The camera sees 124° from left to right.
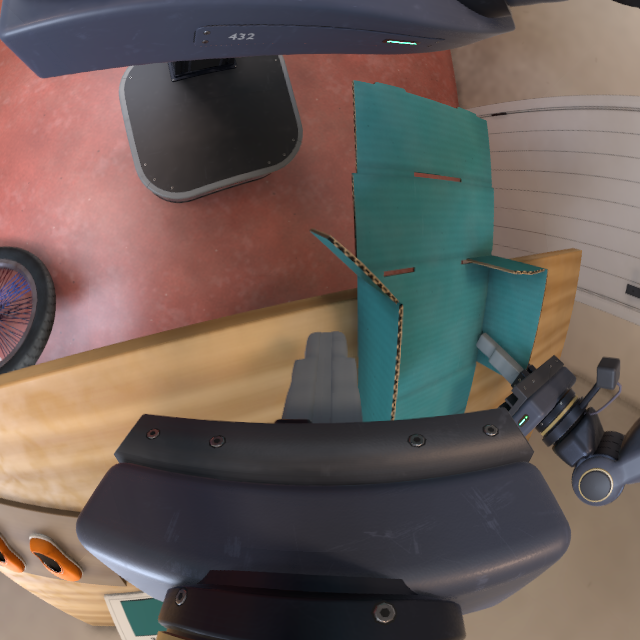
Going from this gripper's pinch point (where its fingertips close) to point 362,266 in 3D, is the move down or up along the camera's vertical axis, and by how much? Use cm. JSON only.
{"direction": "up", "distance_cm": 4.4}

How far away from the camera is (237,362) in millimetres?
220

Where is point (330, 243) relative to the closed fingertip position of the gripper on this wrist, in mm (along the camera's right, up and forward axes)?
(2, 60, 4)

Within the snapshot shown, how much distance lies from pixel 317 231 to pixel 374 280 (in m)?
0.06

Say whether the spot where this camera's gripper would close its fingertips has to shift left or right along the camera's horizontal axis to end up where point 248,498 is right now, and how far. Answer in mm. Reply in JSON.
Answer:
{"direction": "left", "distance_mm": 19}

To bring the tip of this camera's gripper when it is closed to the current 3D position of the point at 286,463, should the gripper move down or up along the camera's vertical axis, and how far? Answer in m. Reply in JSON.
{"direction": "down", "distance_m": 0.018}

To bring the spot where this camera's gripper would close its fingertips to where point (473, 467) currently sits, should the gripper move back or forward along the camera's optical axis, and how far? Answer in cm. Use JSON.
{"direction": "back", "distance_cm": 10.8}

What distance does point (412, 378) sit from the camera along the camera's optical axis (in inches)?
12.26

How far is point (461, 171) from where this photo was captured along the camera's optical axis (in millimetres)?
251

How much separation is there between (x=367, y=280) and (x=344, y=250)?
1.51 inches

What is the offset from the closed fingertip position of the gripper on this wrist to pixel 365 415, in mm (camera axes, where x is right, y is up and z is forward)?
(38, -74, 100)

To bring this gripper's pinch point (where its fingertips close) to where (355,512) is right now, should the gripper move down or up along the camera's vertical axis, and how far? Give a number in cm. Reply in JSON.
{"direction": "down", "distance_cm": 2.2}

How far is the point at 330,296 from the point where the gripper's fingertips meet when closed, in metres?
0.10

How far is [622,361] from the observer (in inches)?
29.71

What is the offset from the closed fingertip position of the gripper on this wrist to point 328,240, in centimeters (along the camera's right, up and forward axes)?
(0.1, 6.0, -0.3)

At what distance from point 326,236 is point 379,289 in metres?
0.04

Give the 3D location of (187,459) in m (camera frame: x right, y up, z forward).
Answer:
(-0.033, -0.035, 0.062)

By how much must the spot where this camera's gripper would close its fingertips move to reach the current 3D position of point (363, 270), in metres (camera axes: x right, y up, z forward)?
(0.020, 0.042, -0.005)

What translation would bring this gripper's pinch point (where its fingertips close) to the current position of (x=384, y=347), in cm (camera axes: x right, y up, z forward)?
(4.0, -0.3, 3.4)

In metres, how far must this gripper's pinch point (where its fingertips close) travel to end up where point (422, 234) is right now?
0.16
